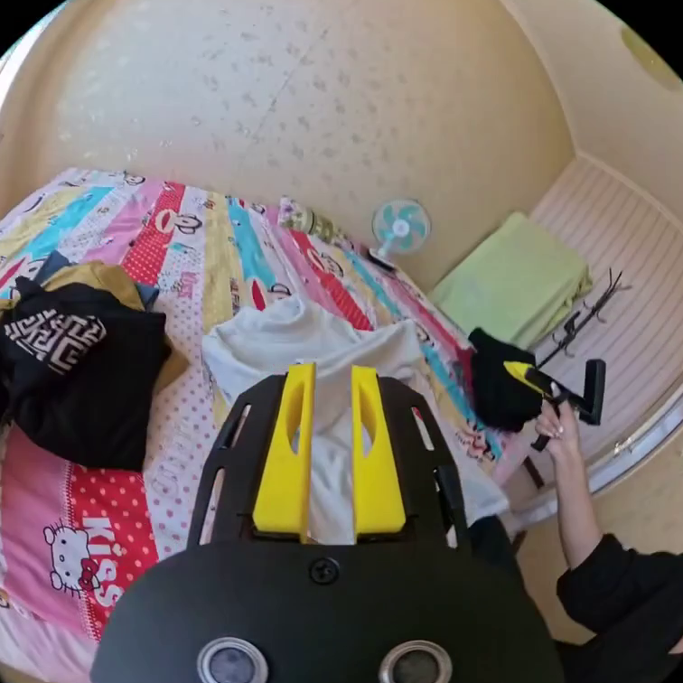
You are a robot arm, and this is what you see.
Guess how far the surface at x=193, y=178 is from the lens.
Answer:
104.7 cm.
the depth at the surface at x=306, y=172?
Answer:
Roughly 127.1 cm.
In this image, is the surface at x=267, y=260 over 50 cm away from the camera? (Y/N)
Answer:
Y
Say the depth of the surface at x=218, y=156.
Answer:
Depth: 102.6 cm.
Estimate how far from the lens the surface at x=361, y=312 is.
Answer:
Somewhere near 93.8 cm.
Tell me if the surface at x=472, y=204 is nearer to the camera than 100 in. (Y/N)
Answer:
Y
